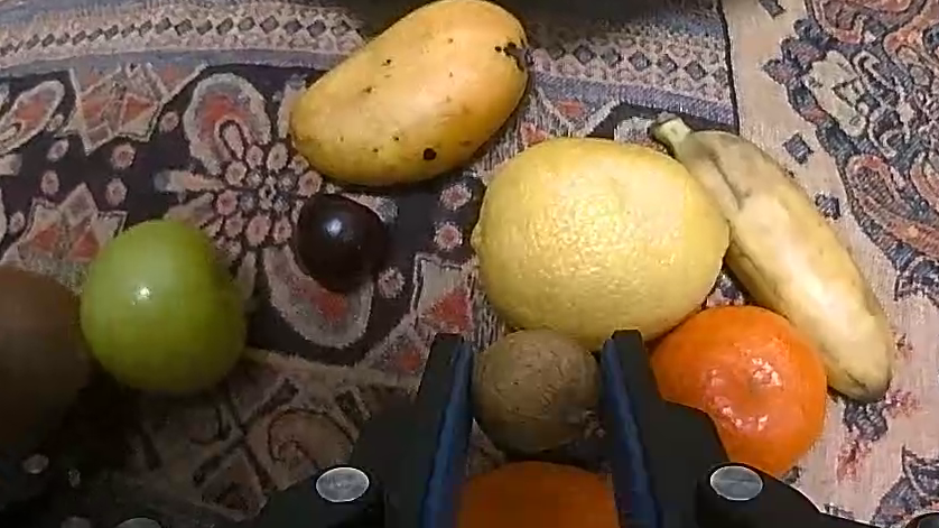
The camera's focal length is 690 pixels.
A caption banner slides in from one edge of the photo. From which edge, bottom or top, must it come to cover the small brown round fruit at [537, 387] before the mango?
Bottom
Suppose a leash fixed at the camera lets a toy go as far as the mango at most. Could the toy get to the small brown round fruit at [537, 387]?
Yes
